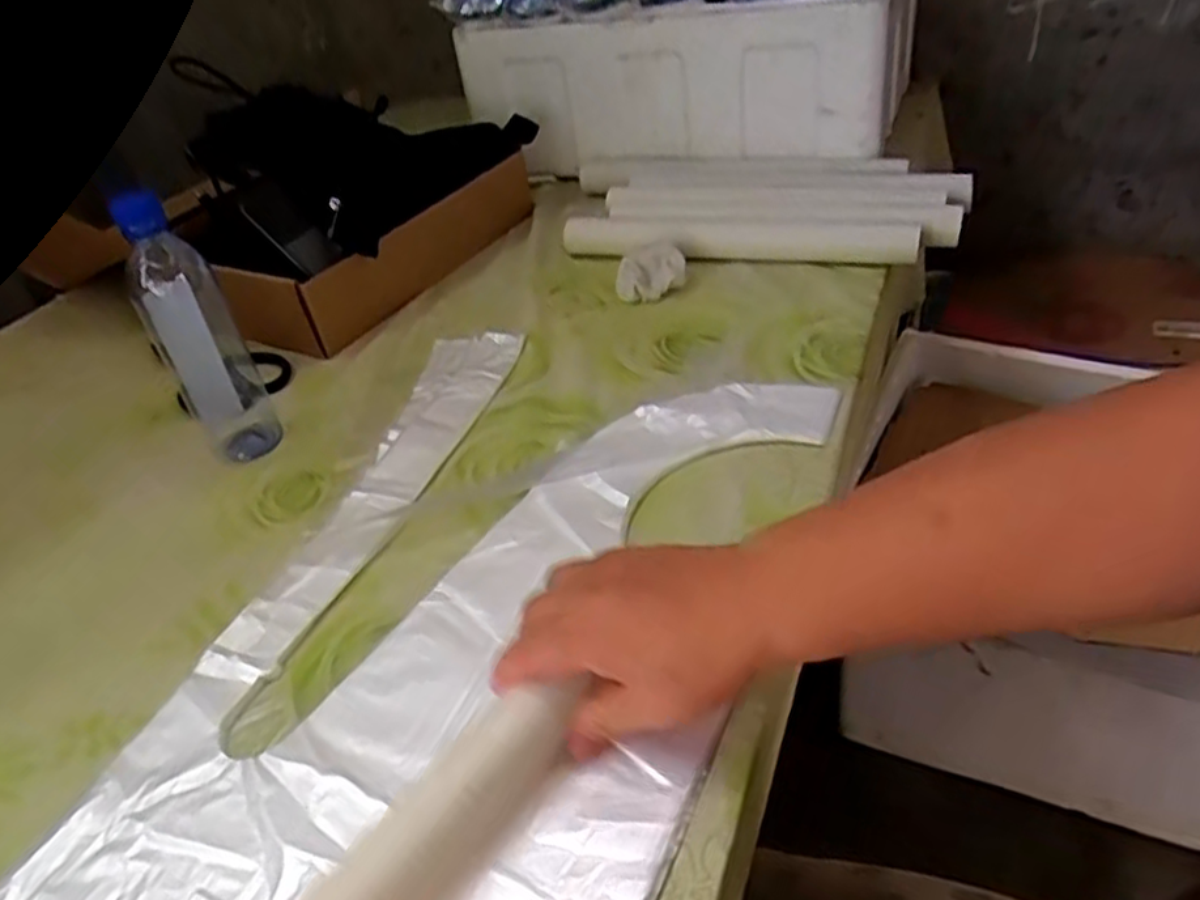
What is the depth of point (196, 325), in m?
0.620
